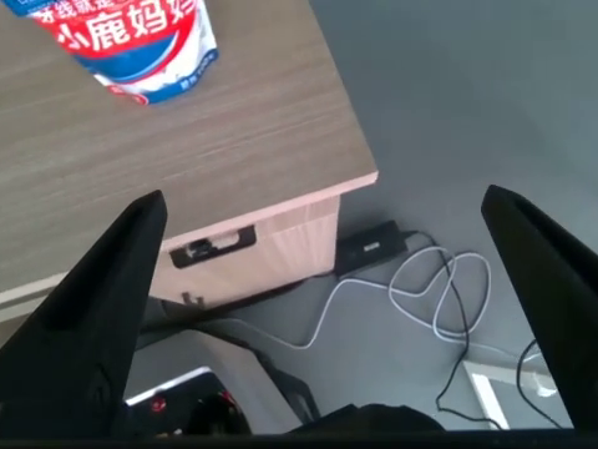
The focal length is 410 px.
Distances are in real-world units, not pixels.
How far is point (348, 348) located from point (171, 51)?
92.4 centimetres

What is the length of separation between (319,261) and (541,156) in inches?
31.53

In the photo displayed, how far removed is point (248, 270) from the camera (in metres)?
0.74

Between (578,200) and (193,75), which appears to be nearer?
(193,75)

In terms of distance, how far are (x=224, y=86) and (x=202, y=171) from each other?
10.5cm

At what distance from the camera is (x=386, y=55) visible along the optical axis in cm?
135.1

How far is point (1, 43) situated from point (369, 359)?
1.03 meters

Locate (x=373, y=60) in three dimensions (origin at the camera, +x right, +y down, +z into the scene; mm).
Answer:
(246, -547, 1350)

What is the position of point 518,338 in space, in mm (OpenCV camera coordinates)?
(591, 307, 1096)

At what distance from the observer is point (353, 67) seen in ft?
4.41

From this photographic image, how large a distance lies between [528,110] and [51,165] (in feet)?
4.34

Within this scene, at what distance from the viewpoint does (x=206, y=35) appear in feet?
1.37

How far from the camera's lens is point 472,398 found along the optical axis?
1075 mm

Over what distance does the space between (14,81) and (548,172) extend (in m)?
1.31

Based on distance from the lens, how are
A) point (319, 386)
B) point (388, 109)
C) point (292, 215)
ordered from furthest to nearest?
1. point (388, 109)
2. point (319, 386)
3. point (292, 215)

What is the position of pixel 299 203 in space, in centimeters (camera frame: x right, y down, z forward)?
(0.0, -2.2, 43.1)

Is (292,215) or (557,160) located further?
(557,160)

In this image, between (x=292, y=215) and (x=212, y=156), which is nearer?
(x=212, y=156)

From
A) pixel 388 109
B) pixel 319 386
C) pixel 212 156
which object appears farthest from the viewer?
pixel 388 109

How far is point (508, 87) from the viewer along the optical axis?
1.29 meters

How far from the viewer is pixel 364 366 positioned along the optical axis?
1106 mm

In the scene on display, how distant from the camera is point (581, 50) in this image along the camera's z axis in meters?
1.32

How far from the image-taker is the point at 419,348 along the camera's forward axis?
111.2 centimetres
